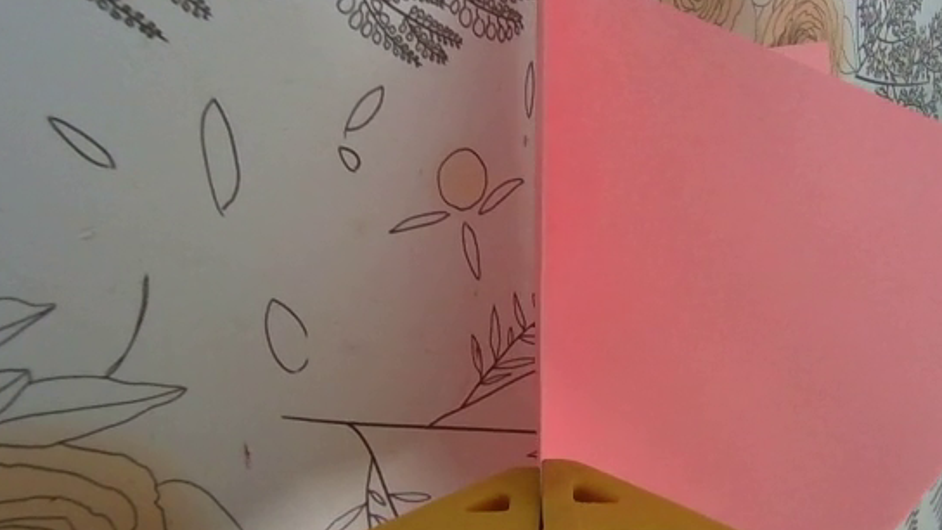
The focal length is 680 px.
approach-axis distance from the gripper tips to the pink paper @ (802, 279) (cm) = 3.3
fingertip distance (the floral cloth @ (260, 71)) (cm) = 6.6
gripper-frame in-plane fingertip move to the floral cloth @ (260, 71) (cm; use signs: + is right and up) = [-3.4, 5.5]
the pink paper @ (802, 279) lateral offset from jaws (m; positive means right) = 0.045
